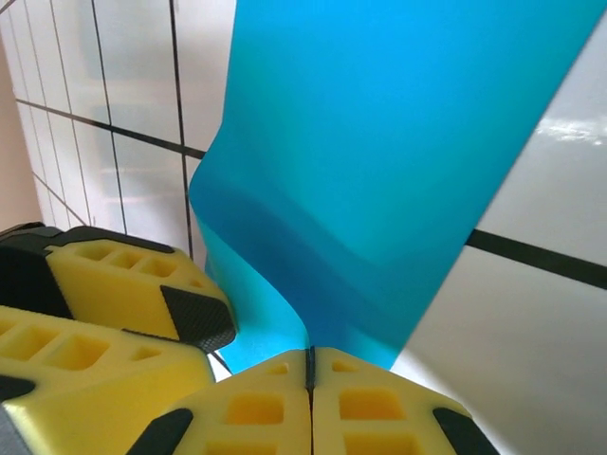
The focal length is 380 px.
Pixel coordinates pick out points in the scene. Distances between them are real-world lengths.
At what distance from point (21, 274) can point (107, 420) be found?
0.070 m

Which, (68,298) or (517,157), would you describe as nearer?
(517,157)

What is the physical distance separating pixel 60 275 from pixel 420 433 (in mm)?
116

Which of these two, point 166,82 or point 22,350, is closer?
point 22,350

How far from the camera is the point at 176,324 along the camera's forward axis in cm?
12.0

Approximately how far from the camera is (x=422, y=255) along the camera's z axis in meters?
0.085

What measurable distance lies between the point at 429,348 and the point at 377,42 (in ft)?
0.237

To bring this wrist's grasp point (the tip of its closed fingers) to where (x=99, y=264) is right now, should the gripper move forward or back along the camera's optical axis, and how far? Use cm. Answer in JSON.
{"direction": "forward", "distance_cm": 2.8}

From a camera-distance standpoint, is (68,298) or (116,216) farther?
(116,216)

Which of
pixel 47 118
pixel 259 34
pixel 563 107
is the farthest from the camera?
pixel 47 118

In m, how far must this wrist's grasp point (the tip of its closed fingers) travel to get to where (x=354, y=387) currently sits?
0.024

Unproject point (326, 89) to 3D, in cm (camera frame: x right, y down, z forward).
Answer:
(0.6, -3.6, 9.6)

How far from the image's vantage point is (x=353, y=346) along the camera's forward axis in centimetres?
10.8

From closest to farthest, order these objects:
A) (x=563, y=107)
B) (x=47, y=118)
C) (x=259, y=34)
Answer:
(x=563, y=107)
(x=259, y=34)
(x=47, y=118)

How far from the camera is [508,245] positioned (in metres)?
0.071

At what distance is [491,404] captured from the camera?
8.1 centimetres

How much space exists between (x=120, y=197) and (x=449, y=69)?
233 millimetres

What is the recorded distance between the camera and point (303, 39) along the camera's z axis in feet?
0.322

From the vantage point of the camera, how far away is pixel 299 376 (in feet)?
0.244

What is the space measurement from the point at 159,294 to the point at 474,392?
91mm

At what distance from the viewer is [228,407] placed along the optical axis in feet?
0.221

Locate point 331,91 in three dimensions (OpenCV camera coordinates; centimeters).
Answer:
(0.7, -3.6, 9.5)

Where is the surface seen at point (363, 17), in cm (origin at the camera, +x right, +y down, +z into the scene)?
(1.4, -4.8, 8.3)

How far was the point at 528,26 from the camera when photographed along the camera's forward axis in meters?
0.061

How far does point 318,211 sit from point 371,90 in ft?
0.117

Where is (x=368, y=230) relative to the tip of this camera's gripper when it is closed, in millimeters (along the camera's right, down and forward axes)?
(14, -35, 2)

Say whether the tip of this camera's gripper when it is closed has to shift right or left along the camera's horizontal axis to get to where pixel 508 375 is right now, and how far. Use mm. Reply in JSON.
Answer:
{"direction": "right", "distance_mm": 41}
